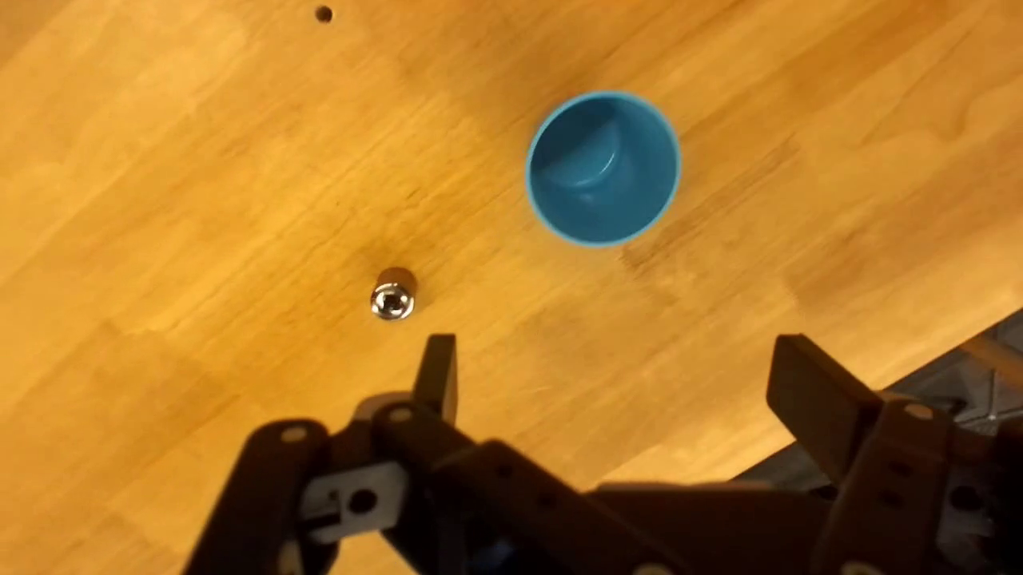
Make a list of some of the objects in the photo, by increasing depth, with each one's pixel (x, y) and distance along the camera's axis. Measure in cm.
- silver metal socket: [393, 295], 36.4 cm
- blue plastic cup: [603, 168], 36.7 cm

